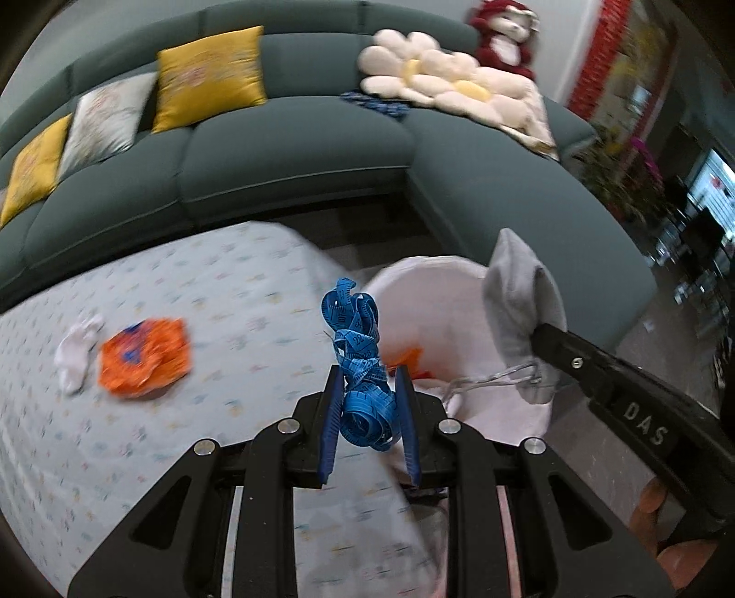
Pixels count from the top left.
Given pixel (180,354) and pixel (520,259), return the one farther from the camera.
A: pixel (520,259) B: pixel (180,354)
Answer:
B: pixel (180,354)
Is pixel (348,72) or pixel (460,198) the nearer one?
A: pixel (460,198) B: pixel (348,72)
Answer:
A: pixel (460,198)
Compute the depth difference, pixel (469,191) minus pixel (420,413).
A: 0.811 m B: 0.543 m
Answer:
B: 0.543 m
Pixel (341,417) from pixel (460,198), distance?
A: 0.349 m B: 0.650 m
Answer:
B: 0.650 m
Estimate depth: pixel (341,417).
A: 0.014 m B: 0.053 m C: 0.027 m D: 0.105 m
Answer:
D: 0.105 m
